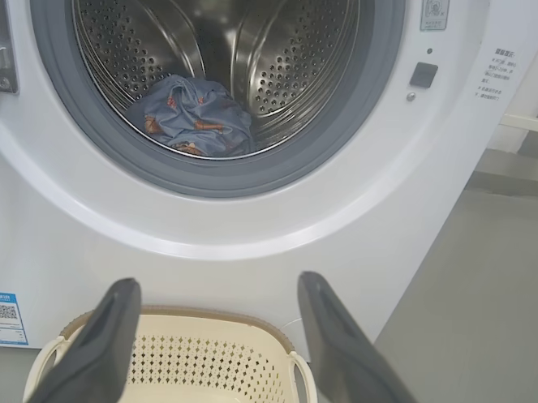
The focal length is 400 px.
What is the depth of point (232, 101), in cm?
56.5
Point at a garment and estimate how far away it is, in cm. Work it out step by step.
Pixel: (188, 114)
Opposite edges: (135, 103), (249, 128)
Size in pixels = √((249 - 135)² + (128 - 103)²) = 117 px
True size ≈ 16.0 cm
Distance = focal length × true size / size in pixels = 400 × 16.0 / 117 = 54.7 cm
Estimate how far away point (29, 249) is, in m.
0.452
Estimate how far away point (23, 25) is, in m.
0.338
